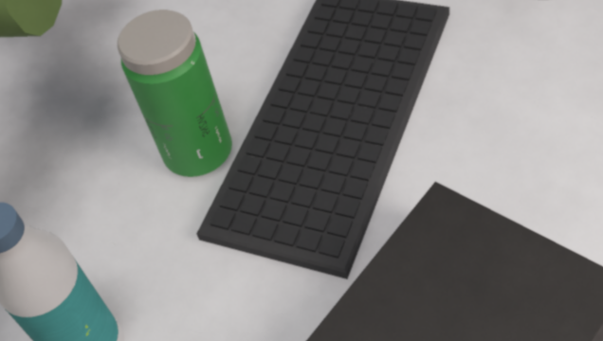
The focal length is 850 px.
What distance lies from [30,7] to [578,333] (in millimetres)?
431

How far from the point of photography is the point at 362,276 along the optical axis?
0.598 meters

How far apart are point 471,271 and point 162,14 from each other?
0.303 meters

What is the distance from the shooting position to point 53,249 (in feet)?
1.808

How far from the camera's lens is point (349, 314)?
22.87 inches

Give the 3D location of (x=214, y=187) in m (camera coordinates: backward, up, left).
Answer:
(-0.735, -0.014, 0.075)

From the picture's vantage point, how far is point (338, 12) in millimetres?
820

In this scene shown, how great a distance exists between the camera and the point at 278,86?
777mm

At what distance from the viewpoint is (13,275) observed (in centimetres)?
53.3

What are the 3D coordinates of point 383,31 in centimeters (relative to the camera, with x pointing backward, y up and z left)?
(-79.6, 12.9, -7.6)

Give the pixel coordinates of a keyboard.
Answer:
[327, 133]

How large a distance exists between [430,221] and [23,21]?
32.0 cm

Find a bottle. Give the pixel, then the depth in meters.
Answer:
[47,294], 0.547 meters

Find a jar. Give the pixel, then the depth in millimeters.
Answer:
(174,92), 653 millimeters

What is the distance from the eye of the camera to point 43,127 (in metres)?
0.808

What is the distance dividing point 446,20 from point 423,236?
27.7cm

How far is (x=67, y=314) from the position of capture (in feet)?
1.876
